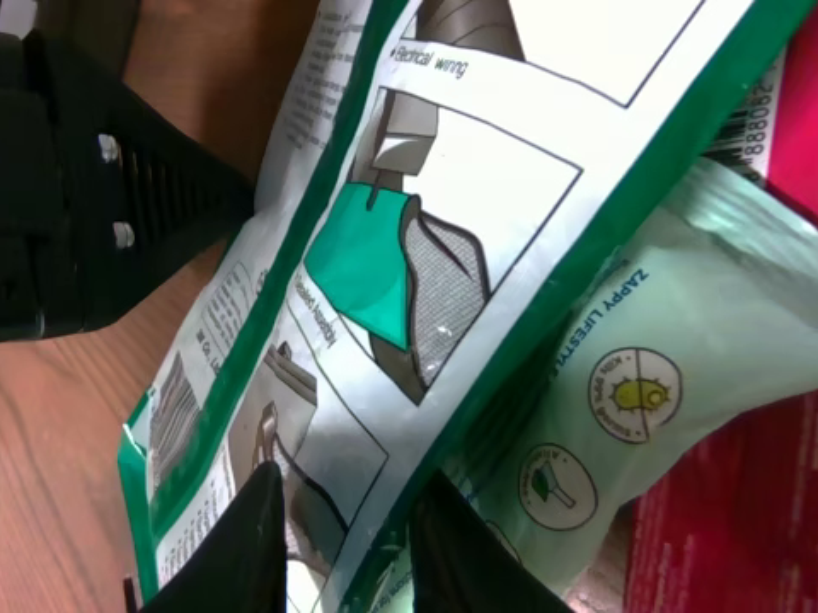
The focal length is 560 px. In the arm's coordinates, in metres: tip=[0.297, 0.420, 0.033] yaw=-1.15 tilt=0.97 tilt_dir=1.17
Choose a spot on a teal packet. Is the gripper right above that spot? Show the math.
Teal packet: pixel (728, 322)
Where the gripper would land: (330, 506)
Offset right in the image ≈ 0.058 m
Offset up in the image ≈ 0.027 m
Image right, in the arm's axes = (cos(yaw), sin(yaw)) = (cos(-1.15), sin(-1.15)) = (0.408, -0.913)
Image up, in the arm's axes = (-sin(yaw), cos(yaw)) = (0.913, 0.408)
Move = offset right · image right + offset up · image up = 0.058 · (0.408, -0.913) + 0.027 · (0.913, 0.408) = (0.048, -0.042) m
New position = tip + move = (0.297, 0.420) + (0.048, -0.042) = (0.345, 0.378) m
Distance to move = √(0.048² + (-0.042)²) = 0.064 m
Lined up (within 0.02 m)? 0.064 ≥ 0.02, so no
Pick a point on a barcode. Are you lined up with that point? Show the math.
Barcode: pixel (174, 416)
Where the gripper would land: (330, 506)
Offset right in the image ≈ -0.091 m
Offset up in the image ≈ 0.017 m
Image right, in the arm's axes = (cos(yaw), sin(yaw)) = (cos(-1.15), sin(-1.15)) = (0.408, -0.913)
Image up, in the arm's axes = (-sin(yaw), cos(yaw)) = (0.913, 0.408)
Move = offset right · image right + offset up · image up = -0.091 · (0.408, -0.913) + 0.017 · (0.913, 0.408) = (-0.022, 0.090) m
New position = tip + move = (0.297, 0.420) + (-0.022, 0.090) = (0.275, 0.510) m
Distance to move = √((-0.022)² + 0.090²) = 0.093 m
Lined up (within 0.02 m)? 0.093 ≥ 0.02, so no
